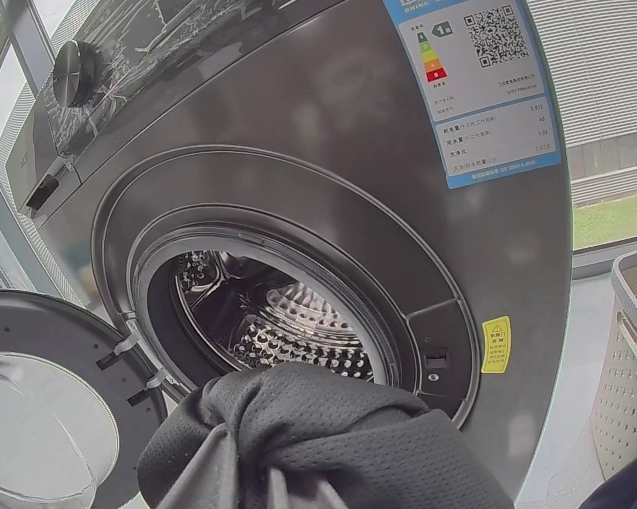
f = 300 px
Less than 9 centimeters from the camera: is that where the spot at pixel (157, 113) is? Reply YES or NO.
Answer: NO.
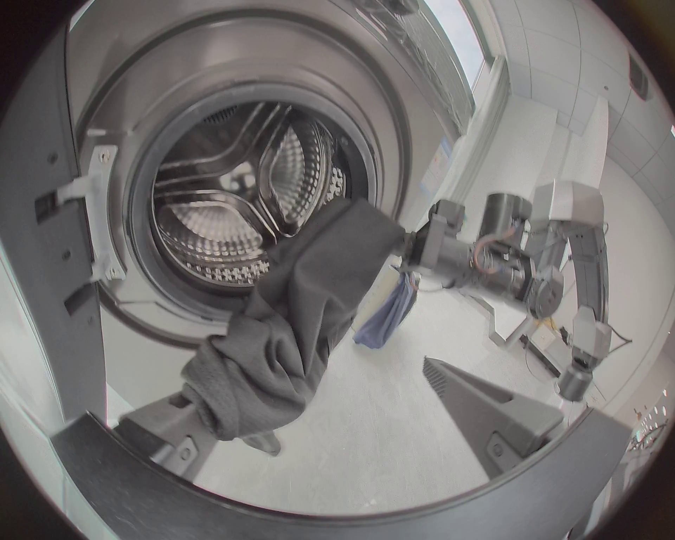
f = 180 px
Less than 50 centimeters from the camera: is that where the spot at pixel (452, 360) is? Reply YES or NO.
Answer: NO.
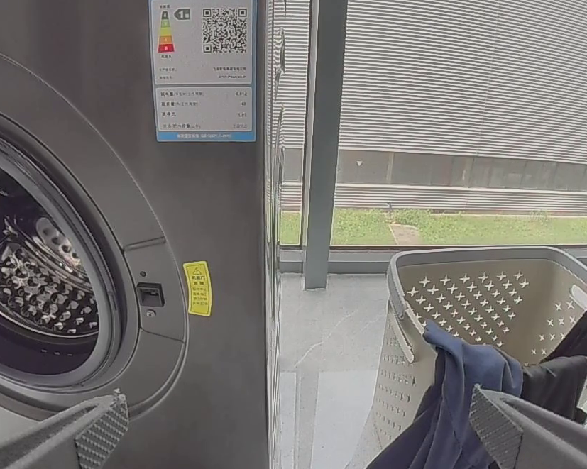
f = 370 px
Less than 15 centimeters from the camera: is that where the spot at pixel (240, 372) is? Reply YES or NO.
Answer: NO.
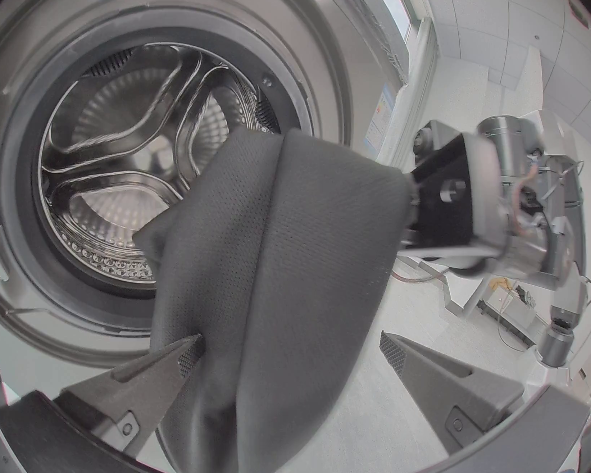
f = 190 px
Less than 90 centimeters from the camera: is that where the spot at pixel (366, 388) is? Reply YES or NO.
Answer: YES.
